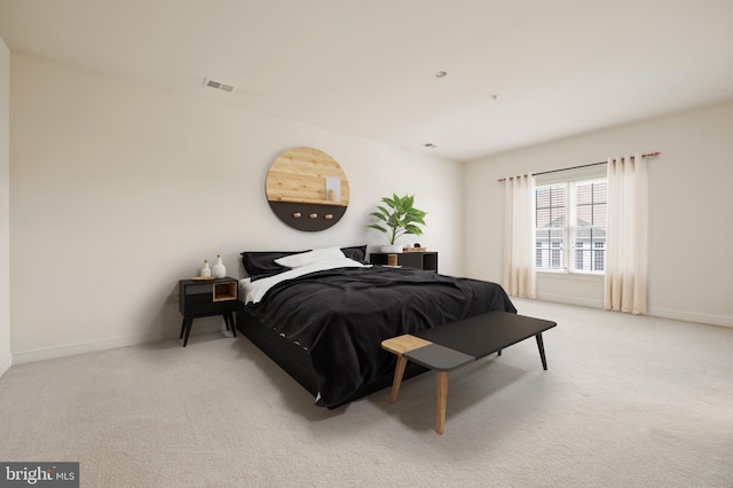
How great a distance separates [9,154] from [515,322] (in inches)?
171

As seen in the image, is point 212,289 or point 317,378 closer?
point 317,378

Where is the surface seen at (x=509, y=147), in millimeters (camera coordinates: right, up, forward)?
(2420, 1642, 5469)

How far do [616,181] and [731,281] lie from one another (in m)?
1.67

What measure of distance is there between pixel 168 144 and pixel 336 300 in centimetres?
260

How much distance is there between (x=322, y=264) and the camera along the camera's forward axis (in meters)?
3.62

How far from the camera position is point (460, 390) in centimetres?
221

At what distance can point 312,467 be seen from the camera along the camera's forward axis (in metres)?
1.47

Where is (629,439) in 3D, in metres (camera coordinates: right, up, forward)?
(1.36, -1.01, 1.67)

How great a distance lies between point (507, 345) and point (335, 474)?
49.8 inches

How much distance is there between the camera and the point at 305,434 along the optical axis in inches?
67.7

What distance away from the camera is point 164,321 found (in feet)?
10.9

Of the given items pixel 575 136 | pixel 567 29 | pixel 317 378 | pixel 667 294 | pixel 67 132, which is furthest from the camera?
pixel 575 136

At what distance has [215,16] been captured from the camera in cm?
229

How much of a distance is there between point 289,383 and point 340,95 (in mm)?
2890

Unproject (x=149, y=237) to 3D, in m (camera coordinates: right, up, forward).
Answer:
(-2.19, 0.06, 3.25)

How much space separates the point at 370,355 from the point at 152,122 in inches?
125

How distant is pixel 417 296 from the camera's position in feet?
8.02

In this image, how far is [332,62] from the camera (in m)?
2.87

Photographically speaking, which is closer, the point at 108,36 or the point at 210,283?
the point at 108,36

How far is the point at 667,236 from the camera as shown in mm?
4121

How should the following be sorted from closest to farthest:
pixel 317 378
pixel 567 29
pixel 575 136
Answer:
pixel 317 378 → pixel 567 29 → pixel 575 136
